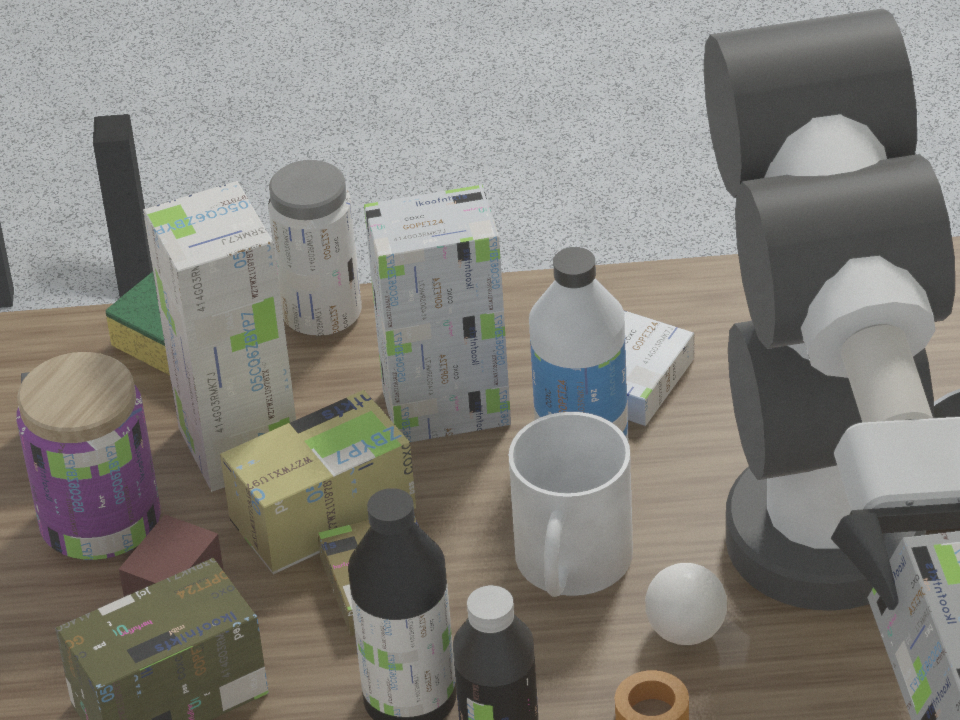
Q1. How do the box at (166, 652) and pixel (362, 273) compare, which is closer to the camera?
A1. box at (166, 652)

Q2. How do pixel (813, 570) and pixel (873, 1) compare, which is closer to the camera?
A2. pixel (813, 570)

Q3. How do pixel (924, 149) and the bottle at (578, 344) compare, which is closer to the camera?
A3. bottle at (578, 344)

Q4. How do pixel (644, 679) and pixel (793, 17) compare, which is closer to the camera?
A4. pixel (644, 679)

Q5. I want to know how far the jar at (87, 455) is from the box at (166, 652). Report lengths in m.
A5. 0.18

Q6. Taking depth into account, what's the distance between pixel (362, 273) and the bottle at (578, 344) in m?
A6. 1.67

Q7. Estimate the distance from the camera to the jar at (87, 455). Report lengths in m.
A7. 2.20

